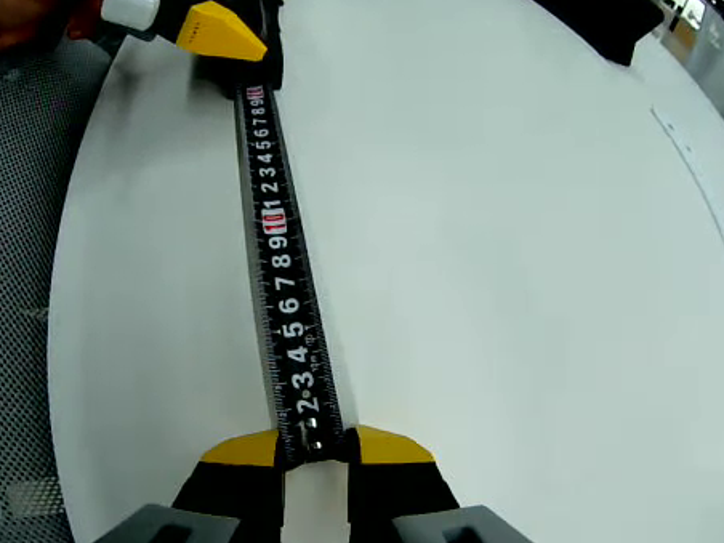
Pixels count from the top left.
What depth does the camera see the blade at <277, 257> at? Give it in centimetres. 13.4 cm.
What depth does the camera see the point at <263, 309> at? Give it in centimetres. 12.4 cm.
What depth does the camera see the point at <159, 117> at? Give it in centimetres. 18.5 cm.
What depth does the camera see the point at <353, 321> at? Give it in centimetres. 14.8 cm.
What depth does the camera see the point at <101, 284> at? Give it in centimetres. 14.1 cm.
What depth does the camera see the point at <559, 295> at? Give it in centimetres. 16.3 cm.
